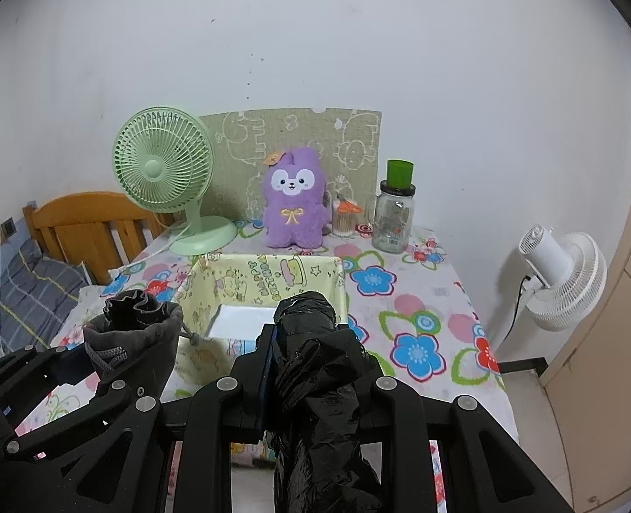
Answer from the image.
Input: How distant is the spot at pixel (353, 173) from the spot at pixel (458, 260)? Use mm. Just the number.
Output: 396
Input: How far do you reckon the spot at pixel (307, 38) is from the spot at pixel (490, 290)? Use mm. Just the number.
Output: 884
Input: Based on this photo, what's the distance between the spot at pixel (368, 288) and the spot at pixel (489, 323)? Use mm. Just the number.
Output: 696
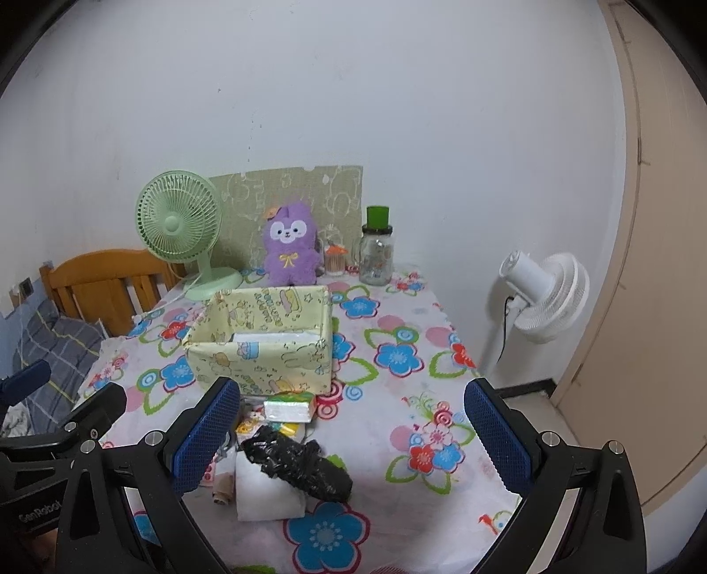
Input: How distant is the spot at pixel (378, 375) from the spot at pixel (504, 329)? Use mm. Just the number.
Output: 532
Input: How far do you reckon the spot at pixel (287, 180) is from the spot at pixel (538, 255)? Use mm. Just the number.
Output: 858
Input: Based on this photo, what's the distance between the spot at pixel (138, 307) and the spot at pixel (159, 419)? Use mm. Just the number.
Output: 746
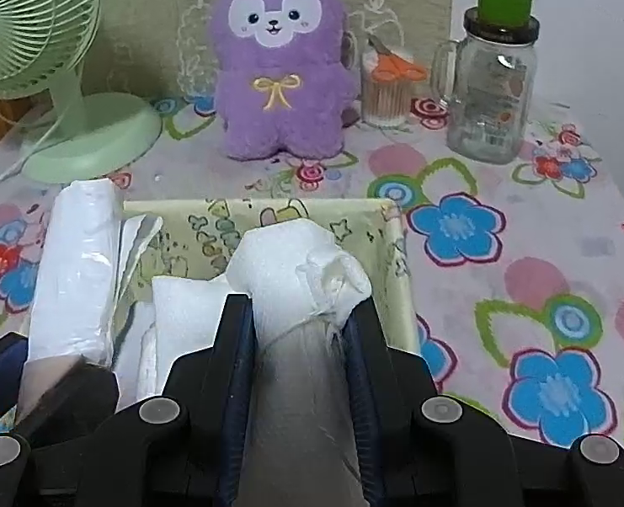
Input: How distant is the spot at pixel (392, 490) from the spot at pixel (64, 13)? Use mm. Just the number.
Output: 423
Input: How far do you reckon the spot at pixel (453, 169) is from the spot at pixel (518, 115)? Use mm. Just the number.
Output: 83
Input: Based on this photo, what's the distance between the spot at pixel (615, 72) and the spot at pixel (146, 188)? Use mm. Just the number.
Output: 573
